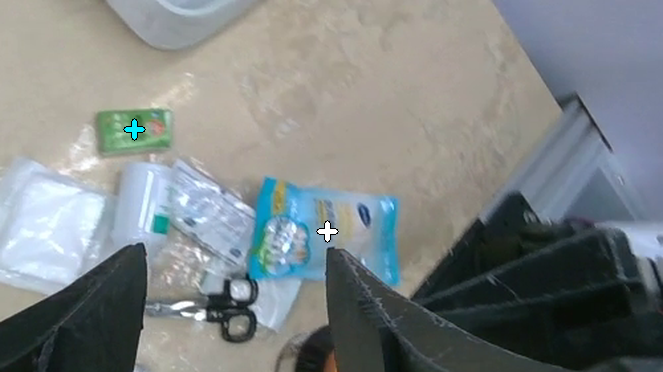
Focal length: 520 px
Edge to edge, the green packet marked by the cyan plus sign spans 3.8 cm.
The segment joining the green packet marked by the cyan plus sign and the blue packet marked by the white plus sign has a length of 20.7 cm.
